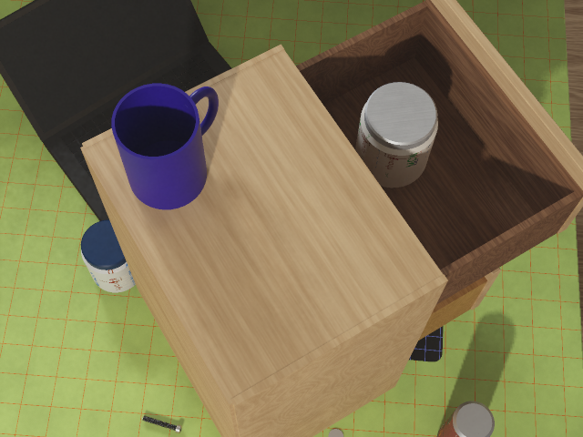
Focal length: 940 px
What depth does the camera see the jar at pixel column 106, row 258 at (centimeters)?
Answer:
Roughly 128.7 cm from the viewpoint.
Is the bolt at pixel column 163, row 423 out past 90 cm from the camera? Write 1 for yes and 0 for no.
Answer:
1
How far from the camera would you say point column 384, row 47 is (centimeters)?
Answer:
It's roughly 112.5 cm from the lens.
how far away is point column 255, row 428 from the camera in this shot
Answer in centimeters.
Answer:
Somewhere near 101.5 cm.
